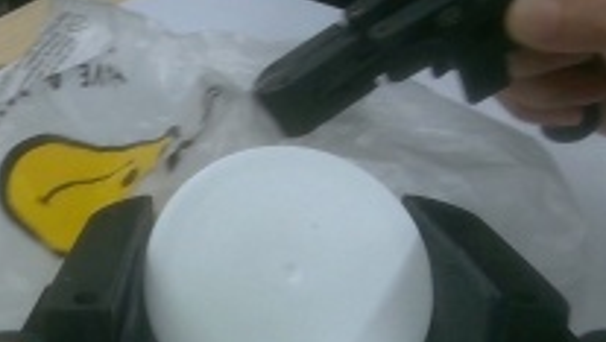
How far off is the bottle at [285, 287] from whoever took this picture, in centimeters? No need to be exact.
8 cm
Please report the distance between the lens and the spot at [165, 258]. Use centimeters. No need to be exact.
8 cm
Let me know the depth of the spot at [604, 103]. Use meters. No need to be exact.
0.27 m
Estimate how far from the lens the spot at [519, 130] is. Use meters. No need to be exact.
0.49 m
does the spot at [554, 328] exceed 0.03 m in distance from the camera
yes
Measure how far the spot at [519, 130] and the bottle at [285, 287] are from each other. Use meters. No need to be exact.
0.45 m
